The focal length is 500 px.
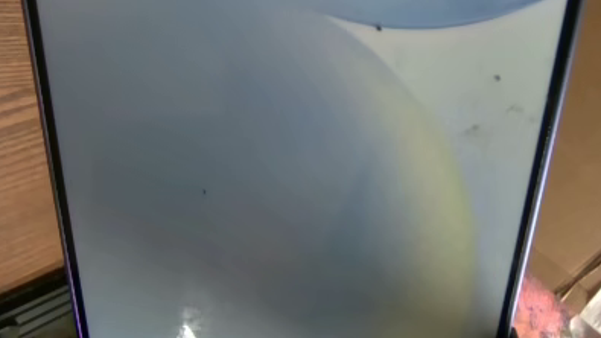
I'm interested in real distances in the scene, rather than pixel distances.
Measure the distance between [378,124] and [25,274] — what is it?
16.62 inches

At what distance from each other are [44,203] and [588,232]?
0.861 metres

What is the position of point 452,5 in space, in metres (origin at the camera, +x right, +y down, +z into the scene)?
(0.020, -0.022, 0.067)

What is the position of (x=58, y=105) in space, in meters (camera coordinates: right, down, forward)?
(-0.034, -0.009, 0.070)

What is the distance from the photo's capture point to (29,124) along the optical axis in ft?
1.002

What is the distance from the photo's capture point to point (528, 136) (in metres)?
0.074

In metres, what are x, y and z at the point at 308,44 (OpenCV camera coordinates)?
(0.001, -0.017, 0.069)

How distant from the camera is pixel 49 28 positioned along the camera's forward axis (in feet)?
0.220

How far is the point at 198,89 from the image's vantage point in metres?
0.071

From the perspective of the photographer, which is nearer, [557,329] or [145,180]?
[145,180]

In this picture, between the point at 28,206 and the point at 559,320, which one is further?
the point at 559,320

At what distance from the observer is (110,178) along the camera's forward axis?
0.244ft

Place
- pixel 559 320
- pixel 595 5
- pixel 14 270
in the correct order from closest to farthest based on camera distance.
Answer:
1. pixel 14 270
2. pixel 595 5
3. pixel 559 320

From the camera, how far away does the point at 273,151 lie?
74mm

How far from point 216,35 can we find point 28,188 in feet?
1.071

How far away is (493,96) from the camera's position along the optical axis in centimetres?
7.2

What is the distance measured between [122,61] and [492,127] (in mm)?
54

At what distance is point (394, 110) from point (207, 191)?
3.0 centimetres

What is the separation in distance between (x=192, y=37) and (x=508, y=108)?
4.6 cm

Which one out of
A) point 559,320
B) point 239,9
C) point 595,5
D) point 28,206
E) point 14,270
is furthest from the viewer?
point 559,320

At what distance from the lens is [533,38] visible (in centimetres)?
6.9

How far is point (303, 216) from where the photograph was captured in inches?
3.04
